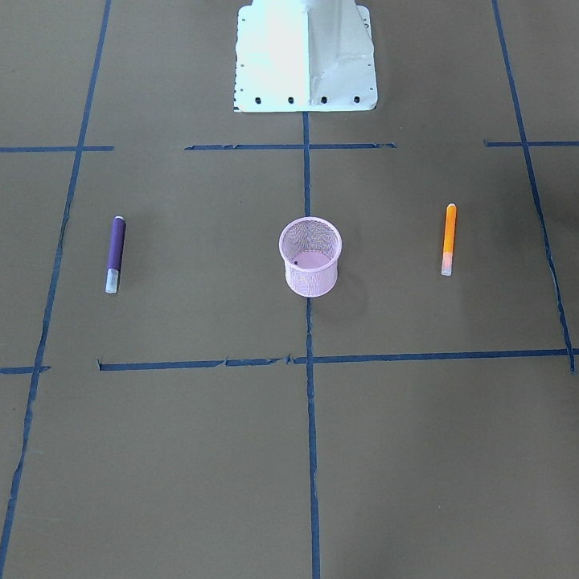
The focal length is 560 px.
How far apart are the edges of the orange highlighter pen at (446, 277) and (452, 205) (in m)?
0.132
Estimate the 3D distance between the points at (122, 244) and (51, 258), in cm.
11.3
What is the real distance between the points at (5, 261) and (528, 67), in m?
1.011
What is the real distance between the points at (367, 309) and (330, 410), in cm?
17.2
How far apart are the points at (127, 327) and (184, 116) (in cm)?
41.5
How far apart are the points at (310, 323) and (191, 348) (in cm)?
18.2
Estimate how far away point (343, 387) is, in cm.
81.8
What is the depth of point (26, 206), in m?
0.923
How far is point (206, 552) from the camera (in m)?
0.725
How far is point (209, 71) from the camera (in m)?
1.061
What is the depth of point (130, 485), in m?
0.753
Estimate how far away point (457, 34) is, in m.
1.129
